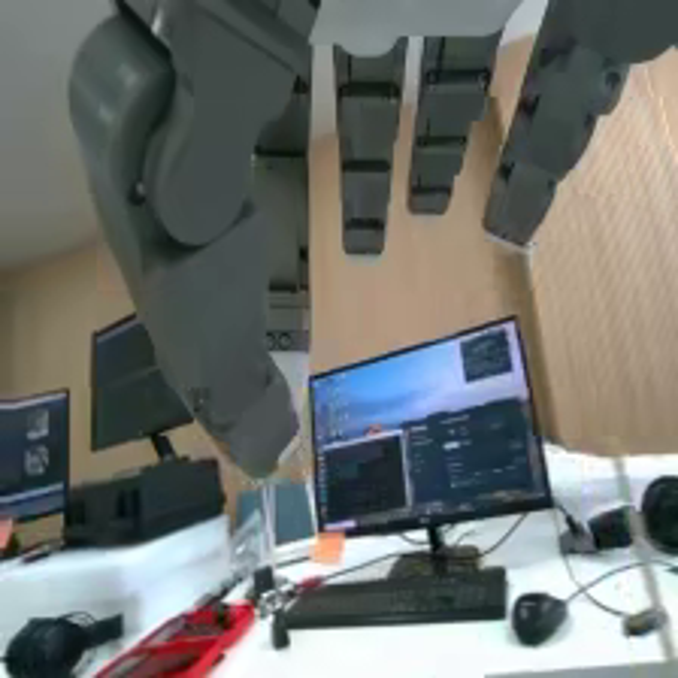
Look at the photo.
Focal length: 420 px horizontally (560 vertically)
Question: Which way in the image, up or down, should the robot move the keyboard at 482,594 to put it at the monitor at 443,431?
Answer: Up

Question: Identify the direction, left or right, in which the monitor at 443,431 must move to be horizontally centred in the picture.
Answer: Left

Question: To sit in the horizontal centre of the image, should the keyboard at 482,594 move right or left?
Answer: Left

